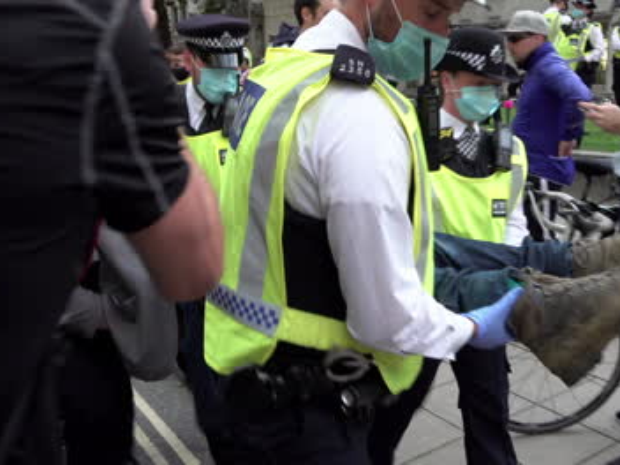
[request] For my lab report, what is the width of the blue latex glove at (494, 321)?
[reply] 0.10 m
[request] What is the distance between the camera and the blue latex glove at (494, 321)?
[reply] 1.97 m
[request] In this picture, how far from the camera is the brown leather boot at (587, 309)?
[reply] 2.00 m
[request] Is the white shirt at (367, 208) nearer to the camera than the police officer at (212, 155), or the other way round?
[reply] the white shirt
